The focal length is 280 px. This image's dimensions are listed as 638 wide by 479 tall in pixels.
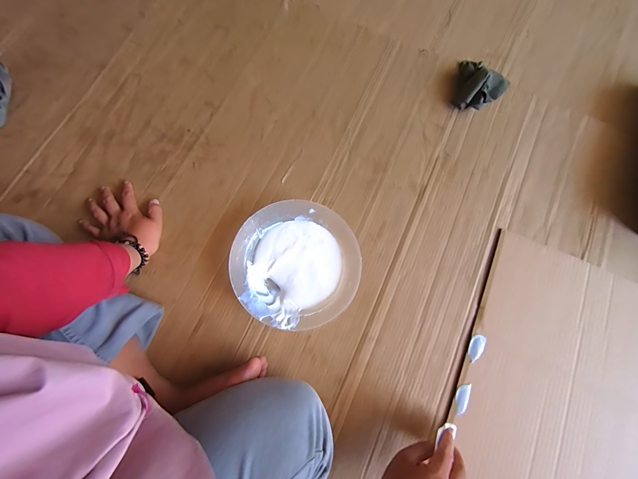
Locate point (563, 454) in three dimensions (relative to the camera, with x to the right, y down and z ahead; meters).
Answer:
(0.384, 0.338, 0.445)

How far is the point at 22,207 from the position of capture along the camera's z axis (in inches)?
20.20

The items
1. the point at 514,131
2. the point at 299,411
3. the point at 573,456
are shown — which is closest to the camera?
the point at 299,411

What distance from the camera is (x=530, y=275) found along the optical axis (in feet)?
1.694

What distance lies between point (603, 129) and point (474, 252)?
0.400 meters

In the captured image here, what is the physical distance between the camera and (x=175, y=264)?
19.82 inches

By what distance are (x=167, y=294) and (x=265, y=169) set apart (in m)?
0.289

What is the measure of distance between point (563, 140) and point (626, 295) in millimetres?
320

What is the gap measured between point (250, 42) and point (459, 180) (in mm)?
535

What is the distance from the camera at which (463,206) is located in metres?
0.554

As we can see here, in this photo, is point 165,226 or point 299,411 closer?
point 299,411

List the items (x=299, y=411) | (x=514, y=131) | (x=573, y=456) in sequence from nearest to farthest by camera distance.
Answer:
(x=299, y=411) < (x=573, y=456) < (x=514, y=131)

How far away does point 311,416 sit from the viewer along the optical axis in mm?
360

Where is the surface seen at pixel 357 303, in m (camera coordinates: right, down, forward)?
(0.067, 0.113, 0.501)

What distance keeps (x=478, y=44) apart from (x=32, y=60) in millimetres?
944

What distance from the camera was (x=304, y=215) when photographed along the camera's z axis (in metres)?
0.510

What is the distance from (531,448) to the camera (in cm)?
44.7

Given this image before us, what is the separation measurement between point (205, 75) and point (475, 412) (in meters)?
0.814

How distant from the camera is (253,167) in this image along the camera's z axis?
555 mm

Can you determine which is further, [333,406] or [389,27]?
[389,27]

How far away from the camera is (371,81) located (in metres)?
0.612

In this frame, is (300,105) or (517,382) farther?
(300,105)

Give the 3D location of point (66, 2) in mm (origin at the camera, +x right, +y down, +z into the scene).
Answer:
(-556, -520, 623)
